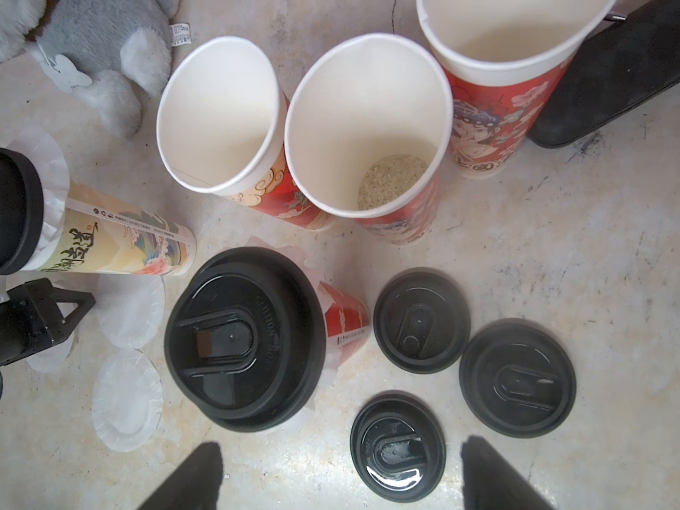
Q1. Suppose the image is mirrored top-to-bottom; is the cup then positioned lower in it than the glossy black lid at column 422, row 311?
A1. yes

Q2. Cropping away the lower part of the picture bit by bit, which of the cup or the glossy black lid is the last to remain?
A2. the cup

